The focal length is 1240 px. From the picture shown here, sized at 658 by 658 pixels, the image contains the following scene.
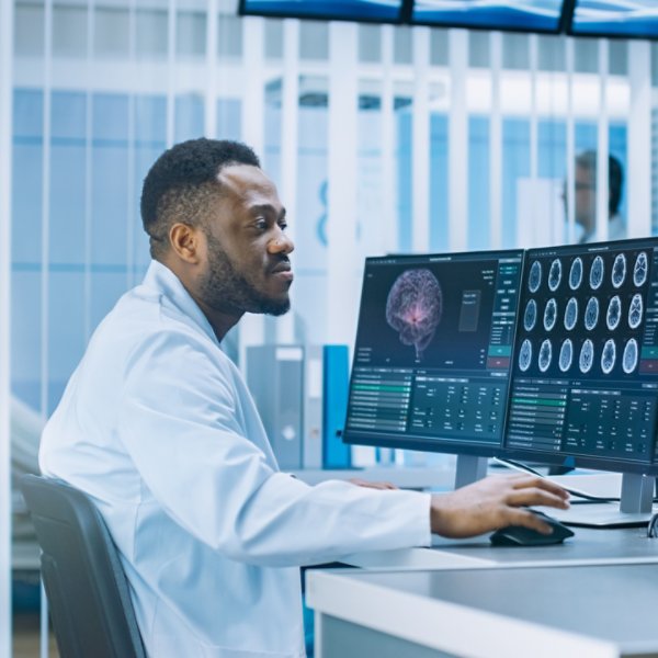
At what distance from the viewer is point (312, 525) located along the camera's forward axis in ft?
5.21

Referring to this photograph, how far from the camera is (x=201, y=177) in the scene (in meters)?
2.10

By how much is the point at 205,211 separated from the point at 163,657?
0.77 metres

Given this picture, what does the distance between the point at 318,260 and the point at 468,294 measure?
1.86 meters

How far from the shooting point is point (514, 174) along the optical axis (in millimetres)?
4281

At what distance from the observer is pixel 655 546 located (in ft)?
5.86

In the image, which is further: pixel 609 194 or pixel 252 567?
pixel 609 194

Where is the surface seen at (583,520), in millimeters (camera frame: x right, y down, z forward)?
(421, 316, 2043)

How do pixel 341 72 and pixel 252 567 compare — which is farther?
pixel 341 72

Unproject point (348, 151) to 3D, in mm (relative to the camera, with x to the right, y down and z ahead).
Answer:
(64, -594, 4145)

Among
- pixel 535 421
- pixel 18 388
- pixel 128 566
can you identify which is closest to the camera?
pixel 128 566

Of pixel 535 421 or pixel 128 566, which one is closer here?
pixel 128 566

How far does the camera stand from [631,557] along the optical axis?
1665mm

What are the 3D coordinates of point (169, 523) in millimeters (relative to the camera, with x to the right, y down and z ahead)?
(-222, 271, 1724)

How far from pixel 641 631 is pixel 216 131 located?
3050 millimetres

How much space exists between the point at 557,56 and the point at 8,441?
225 centimetres

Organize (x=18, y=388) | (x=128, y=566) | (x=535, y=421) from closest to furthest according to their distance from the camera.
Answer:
(x=128, y=566) < (x=535, y=421) < (x=18, y=388)

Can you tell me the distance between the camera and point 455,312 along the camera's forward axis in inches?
90.8

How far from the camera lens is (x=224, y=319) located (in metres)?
2.10

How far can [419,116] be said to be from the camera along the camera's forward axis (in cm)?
419

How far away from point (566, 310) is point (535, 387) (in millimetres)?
143

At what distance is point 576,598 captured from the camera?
1367mm

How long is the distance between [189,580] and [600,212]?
2.95 meters
